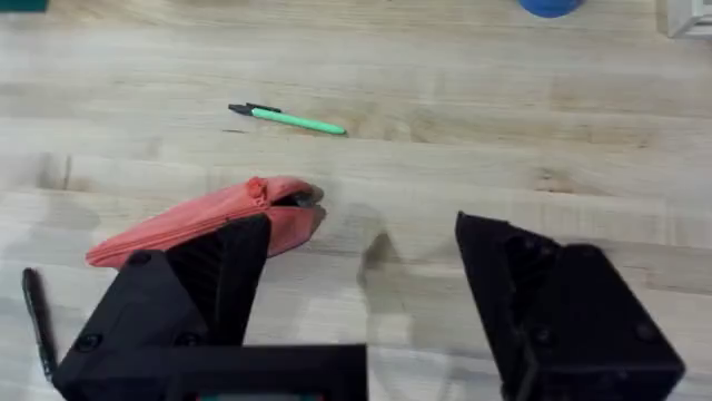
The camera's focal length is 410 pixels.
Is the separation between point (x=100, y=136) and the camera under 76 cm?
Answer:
yep
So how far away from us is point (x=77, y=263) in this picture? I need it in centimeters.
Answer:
The camera is 49.1 cm from point (x=77, y=263).
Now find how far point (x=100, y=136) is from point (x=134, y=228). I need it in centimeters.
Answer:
About 18.1 cm, straight-line.
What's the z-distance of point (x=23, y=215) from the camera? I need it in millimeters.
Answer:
About 510 mm.
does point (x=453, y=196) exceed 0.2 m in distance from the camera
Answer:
yep
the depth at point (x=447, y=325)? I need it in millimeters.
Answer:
Somewhere near 426 mm.
